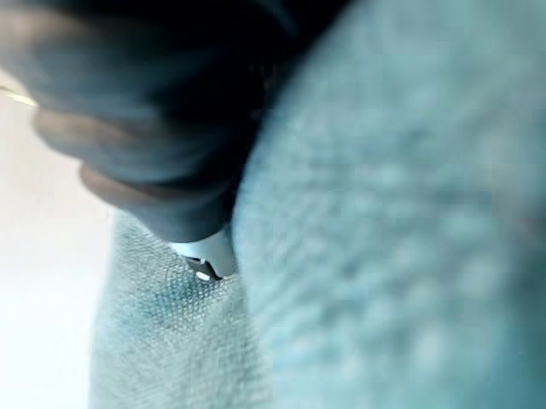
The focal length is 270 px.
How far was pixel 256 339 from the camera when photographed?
7.2 cm

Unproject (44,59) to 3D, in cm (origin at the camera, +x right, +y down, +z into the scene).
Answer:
(-3.3, -2.4, 4.1)

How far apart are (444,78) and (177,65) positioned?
0.04 meters

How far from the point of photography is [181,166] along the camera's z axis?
7.5 centimetres

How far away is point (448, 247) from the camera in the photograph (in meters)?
0.04

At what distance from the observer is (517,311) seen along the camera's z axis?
3.4cm

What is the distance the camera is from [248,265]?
9.0 centimetres

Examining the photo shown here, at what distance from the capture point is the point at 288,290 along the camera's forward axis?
5.5cm

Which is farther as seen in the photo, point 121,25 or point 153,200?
point 153,200

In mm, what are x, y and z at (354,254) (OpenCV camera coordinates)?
(15, 6, 43)

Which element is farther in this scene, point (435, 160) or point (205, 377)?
point (205, 377)

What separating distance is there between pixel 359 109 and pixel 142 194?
0.07 meters

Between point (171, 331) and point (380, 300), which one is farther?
point (171, 331)

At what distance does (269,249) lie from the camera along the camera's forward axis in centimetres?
7.3

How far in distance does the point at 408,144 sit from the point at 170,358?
4.11 inches

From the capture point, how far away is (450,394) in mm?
40

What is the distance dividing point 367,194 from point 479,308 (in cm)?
2.1

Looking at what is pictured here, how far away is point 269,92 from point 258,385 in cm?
7.9

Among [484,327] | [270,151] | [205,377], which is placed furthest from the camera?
[205,377]

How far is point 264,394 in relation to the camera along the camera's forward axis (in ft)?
0.24

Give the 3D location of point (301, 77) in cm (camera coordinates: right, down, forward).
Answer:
(1.0, -3.2, 6.2)

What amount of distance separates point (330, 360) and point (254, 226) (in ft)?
0.18

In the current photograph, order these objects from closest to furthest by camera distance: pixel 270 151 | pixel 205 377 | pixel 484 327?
pixel 484 327 < pixel 270 151 < pixel 205 377
